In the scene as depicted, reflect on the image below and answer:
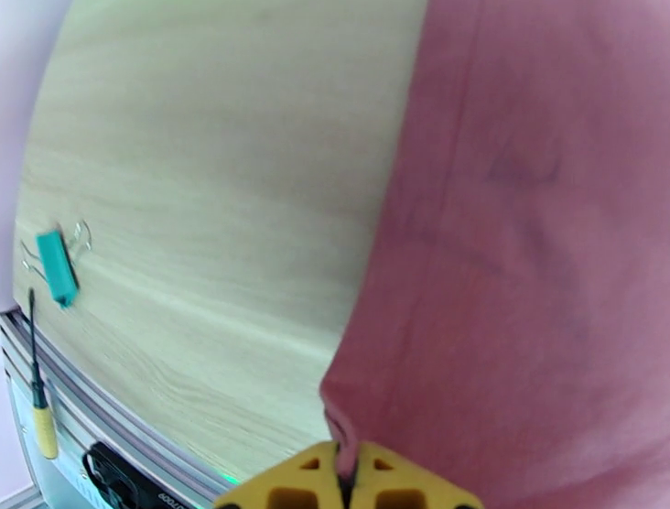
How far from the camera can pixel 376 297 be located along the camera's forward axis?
144mm

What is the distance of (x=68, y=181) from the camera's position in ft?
0.687

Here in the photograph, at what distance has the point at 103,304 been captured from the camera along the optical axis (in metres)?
0.200

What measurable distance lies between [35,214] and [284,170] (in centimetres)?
23.4

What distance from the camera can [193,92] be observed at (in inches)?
6.59

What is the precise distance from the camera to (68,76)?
0.694 feet

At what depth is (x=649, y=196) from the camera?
10.5cm

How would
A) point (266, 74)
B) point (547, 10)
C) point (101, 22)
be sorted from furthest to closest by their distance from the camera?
point (101, 22) → point (266, 74) → point (547, 10)

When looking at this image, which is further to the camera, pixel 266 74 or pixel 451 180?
pixel 266 74

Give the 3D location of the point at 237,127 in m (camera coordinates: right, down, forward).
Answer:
(-0.043, -0.056, 0.160)

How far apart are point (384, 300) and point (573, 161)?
89 millimetres

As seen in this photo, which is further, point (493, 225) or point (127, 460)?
point (127, 460)

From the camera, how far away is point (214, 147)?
0.539ft

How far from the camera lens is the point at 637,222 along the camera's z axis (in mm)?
108

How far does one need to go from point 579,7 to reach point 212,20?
0.174 m

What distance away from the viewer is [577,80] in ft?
0.366

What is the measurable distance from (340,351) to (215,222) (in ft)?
0.258

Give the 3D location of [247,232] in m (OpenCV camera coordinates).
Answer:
(-0.037, -0.010, 0.161)

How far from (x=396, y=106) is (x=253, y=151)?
0.205 feet

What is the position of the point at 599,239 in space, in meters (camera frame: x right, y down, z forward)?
(0.096, -0.006, 0.114)

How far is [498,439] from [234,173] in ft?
0.516

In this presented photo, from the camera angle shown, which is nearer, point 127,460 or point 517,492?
point 517,492

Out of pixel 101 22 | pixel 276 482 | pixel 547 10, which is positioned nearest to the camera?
pixel 276 482
